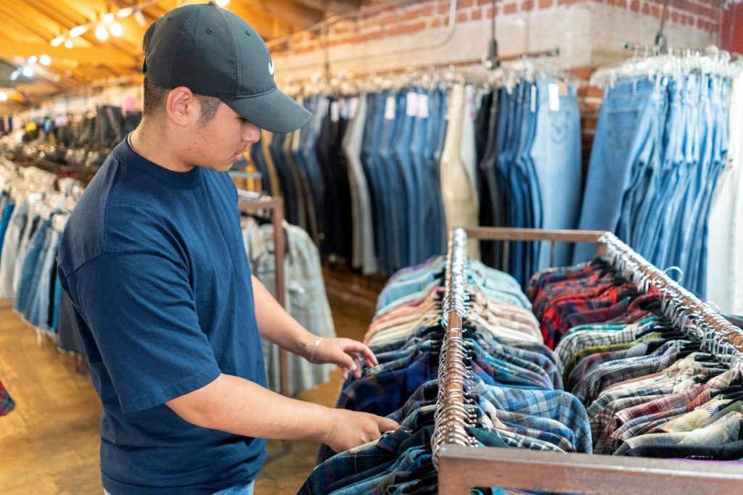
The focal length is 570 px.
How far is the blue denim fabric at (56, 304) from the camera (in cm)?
275.0
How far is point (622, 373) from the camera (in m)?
1.283
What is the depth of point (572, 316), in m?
1.702
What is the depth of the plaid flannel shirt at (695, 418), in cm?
102.8
